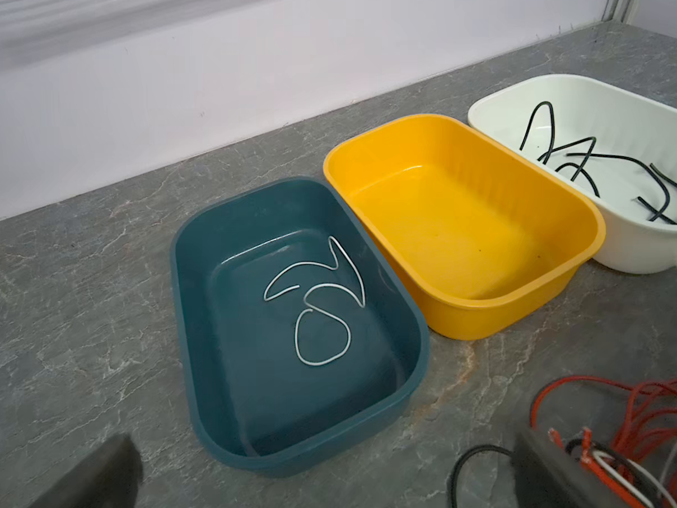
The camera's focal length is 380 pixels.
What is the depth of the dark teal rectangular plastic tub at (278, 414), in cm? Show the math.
Real span ≈ 16.5 cm
Edges: (184, 374), (392, 270)
Apparent span = sqrt((392 - 184)^2 + (374 - 270)^2) = 233 px
Distance = focal length * real span / apparent span = 380 * 16.5 / 233 = 26.9 cm
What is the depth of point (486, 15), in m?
0.656
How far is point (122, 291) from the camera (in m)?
0.415
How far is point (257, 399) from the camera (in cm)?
30.2
